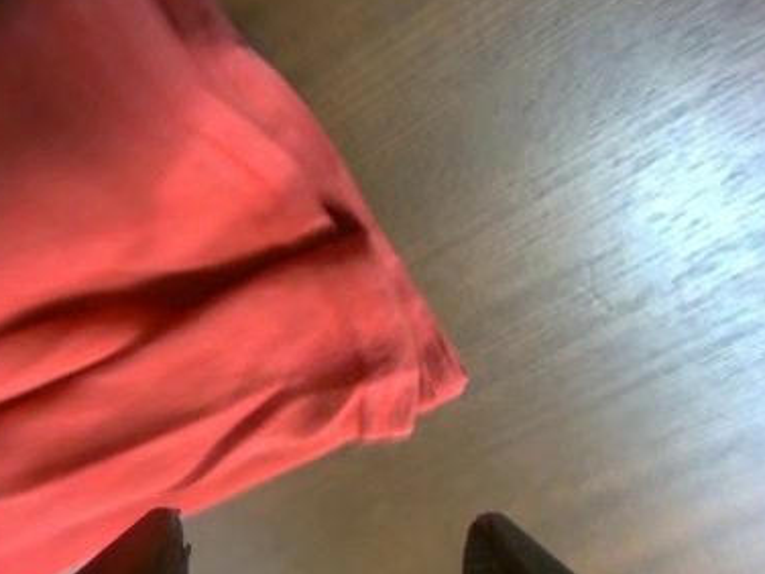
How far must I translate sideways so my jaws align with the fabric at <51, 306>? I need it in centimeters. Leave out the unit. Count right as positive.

-7.2

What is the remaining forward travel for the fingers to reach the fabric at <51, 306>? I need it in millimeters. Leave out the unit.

86

